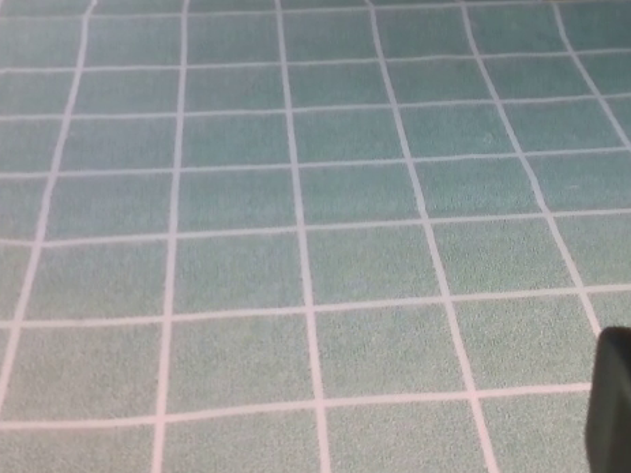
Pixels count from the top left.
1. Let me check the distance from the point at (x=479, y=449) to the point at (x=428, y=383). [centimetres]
2.7 centimetres.
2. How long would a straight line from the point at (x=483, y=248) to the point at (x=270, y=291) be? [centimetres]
8.3 centimetres.
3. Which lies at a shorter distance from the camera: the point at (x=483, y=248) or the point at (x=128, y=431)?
The point at (x=128, y=431).
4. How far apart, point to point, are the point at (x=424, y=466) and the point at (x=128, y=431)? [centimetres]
8.8 centimetres.
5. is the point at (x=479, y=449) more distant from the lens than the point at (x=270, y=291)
No.
